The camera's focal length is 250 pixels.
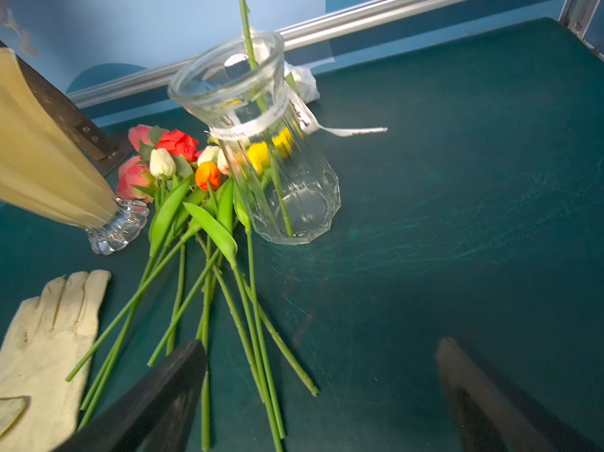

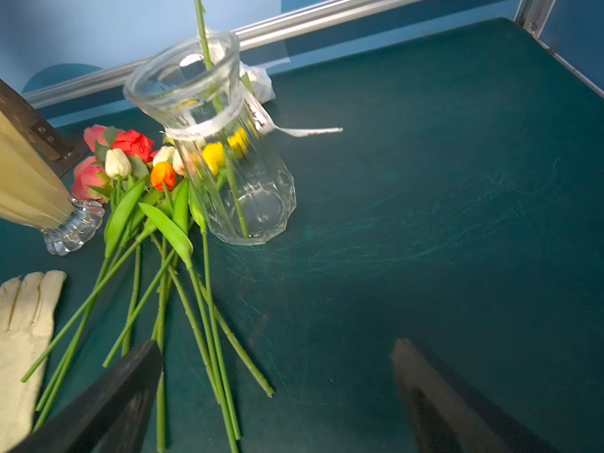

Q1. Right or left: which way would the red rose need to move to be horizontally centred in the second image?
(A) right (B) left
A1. A

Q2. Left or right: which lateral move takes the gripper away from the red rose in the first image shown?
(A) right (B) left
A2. A

